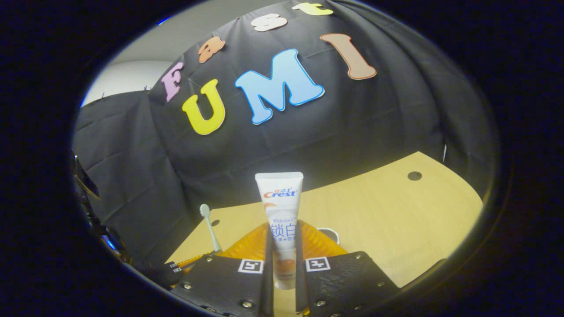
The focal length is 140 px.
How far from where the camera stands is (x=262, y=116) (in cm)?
57.0

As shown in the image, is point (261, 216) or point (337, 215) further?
point (261, 216)

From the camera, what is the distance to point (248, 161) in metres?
0.653

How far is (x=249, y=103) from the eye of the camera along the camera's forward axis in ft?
1.861

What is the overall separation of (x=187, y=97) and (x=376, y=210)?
1.068m

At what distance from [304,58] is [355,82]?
240mm

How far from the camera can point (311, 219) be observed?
0.388 metres

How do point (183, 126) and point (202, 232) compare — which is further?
point (183, 126)

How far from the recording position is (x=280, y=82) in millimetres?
501

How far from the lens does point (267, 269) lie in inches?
2.43

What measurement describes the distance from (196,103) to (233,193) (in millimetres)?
623

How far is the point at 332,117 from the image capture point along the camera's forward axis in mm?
499

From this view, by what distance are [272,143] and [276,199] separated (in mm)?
498

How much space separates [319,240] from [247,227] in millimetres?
435

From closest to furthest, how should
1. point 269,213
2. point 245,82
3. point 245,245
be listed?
point 245,245
point 269,213
point 245,82

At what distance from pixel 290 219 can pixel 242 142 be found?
57.2cm

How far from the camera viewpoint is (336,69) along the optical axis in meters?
0.416

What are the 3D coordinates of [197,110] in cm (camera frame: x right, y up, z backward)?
(-47.6, 33.0, -63.2)

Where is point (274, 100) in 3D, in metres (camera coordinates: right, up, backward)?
(-0.035, 0.294, -0.534)

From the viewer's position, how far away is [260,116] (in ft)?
1.883

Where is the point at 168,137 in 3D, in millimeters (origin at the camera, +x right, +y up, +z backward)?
(-800, 199, -740)

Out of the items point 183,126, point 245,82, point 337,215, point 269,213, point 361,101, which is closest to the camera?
point 269,213

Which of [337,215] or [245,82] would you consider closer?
[337,215]
